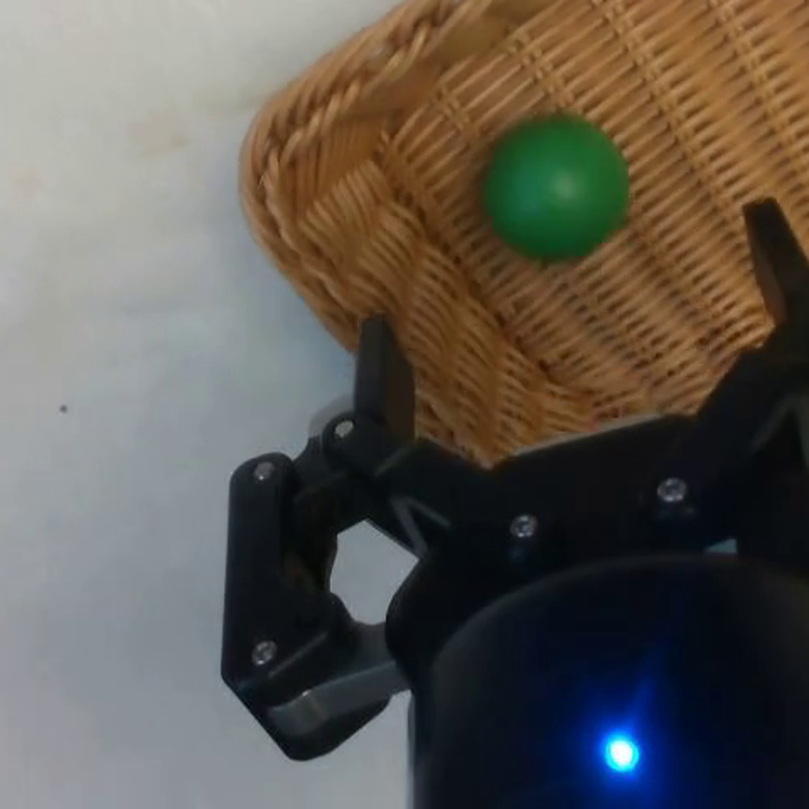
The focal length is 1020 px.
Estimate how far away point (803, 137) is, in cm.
32.2
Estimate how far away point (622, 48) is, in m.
0.310
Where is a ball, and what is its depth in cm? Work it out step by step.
Position in the image: (557, 187)
Endpoints: (555, 115), (555, 262)
Apparent span = 262 - 115 = 147 px
Real span ≈ 4.4 cm
Depth = focal length * real span / apparent span = 1020 * 4.4 / 147 = 30.5 cm
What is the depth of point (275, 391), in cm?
39.3
